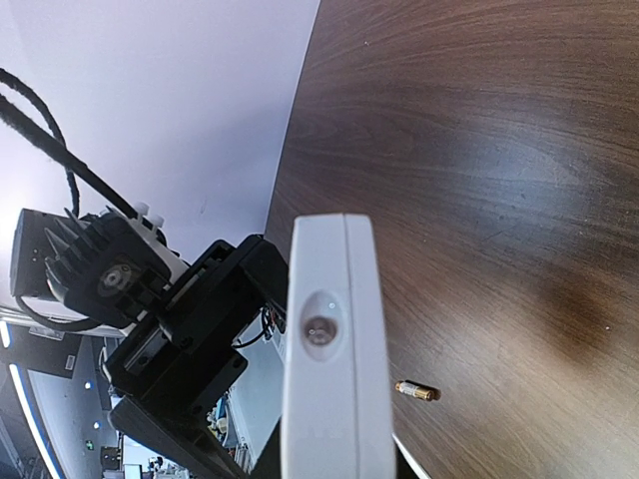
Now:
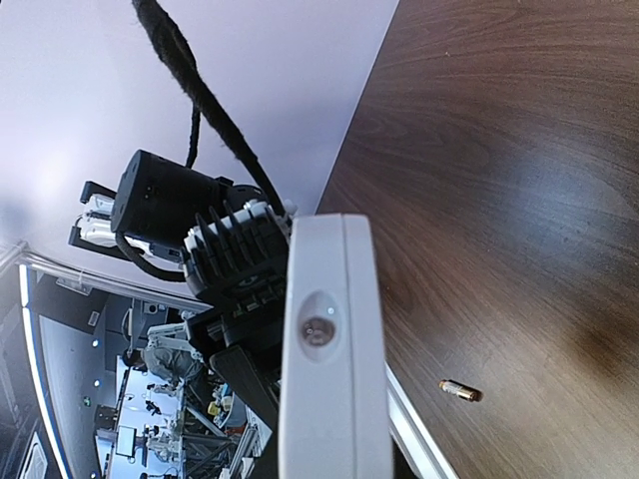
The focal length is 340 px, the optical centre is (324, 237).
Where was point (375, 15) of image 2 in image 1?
[299, 16]
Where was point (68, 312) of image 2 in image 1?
[45, 360]
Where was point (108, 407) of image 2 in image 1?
[111, 447]
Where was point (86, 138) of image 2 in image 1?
[33, 184]
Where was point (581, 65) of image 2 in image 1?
[496, 28]
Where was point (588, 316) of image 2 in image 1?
[536, 298]
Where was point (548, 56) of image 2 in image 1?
[462, 26]
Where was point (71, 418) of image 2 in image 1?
[76, 464]
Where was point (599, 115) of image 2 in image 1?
[521, 77]
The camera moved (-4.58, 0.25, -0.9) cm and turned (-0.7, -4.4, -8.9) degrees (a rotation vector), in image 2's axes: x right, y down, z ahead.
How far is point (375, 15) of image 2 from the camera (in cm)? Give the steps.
Same point in image 1: (299, 16)
Lens distortion: too large to triangulate
Depth: about 66.2 cm
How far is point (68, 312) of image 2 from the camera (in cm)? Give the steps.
Same point in image 1: (45, 360)
Lens distortion: too large to triangulate
Depth: about 73.8 cm
